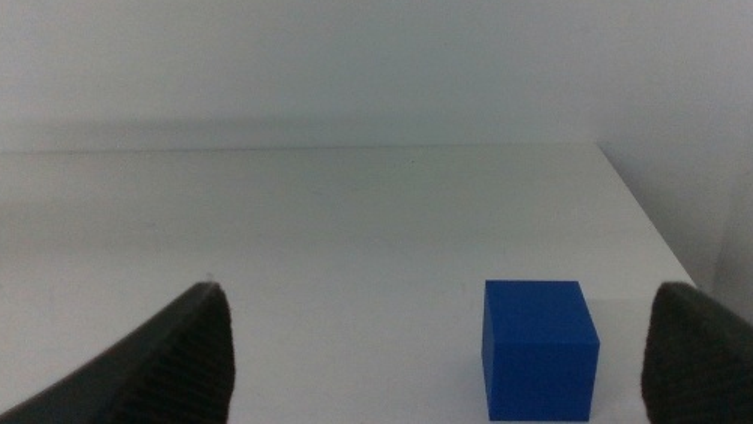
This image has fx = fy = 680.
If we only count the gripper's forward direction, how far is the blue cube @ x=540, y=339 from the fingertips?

16.5 centimeters

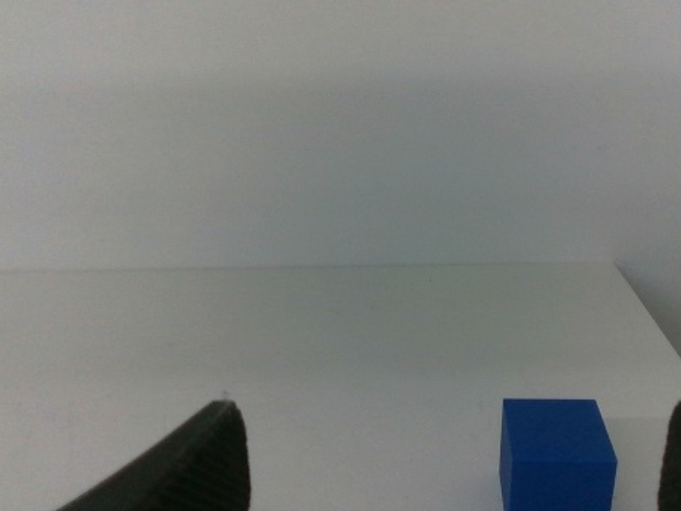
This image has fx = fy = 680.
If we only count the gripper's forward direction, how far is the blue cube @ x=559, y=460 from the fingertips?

16.3 centimeters

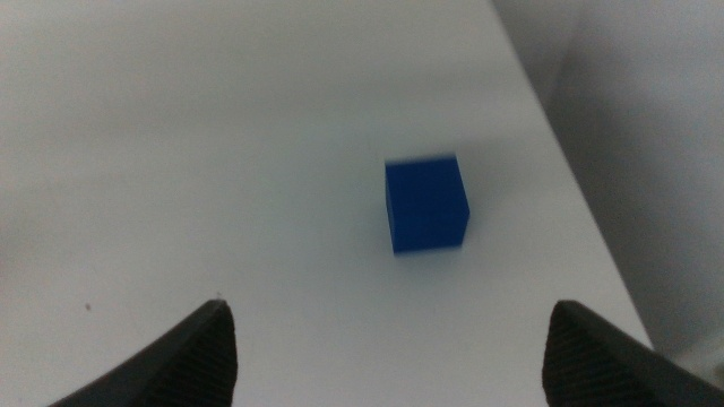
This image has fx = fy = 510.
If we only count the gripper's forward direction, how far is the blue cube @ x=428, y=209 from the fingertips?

19.5 centimeters

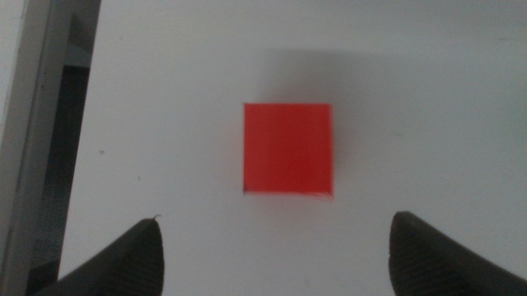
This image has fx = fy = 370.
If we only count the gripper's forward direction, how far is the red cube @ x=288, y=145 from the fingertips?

9.3 centimeters

